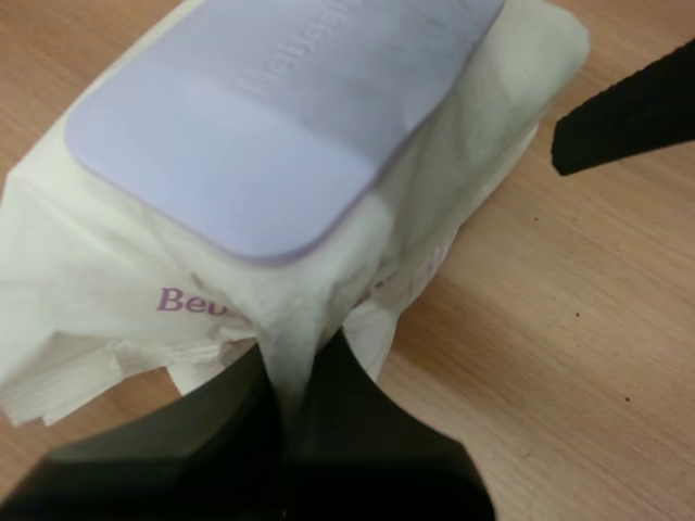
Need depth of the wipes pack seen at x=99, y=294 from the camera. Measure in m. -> 0.111 metres
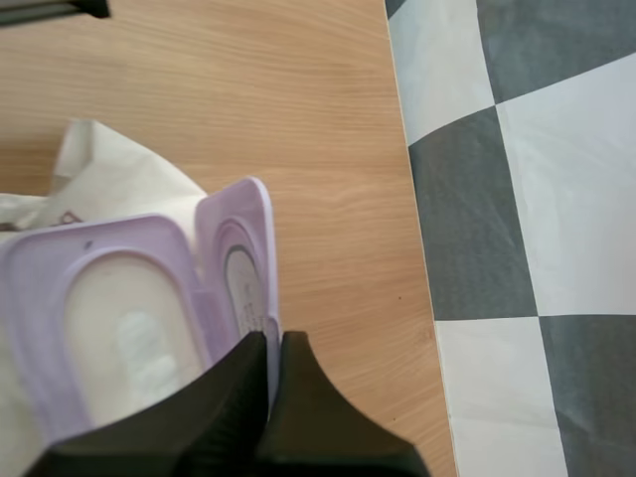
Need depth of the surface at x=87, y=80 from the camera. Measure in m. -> 0.203 metres
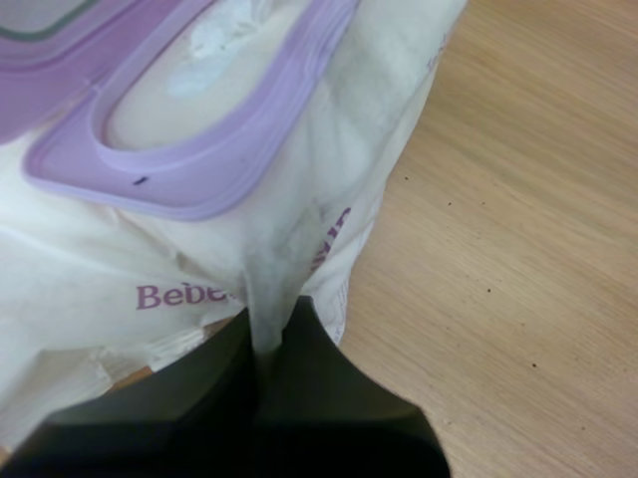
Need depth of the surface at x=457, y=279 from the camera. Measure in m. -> 0.163 metres
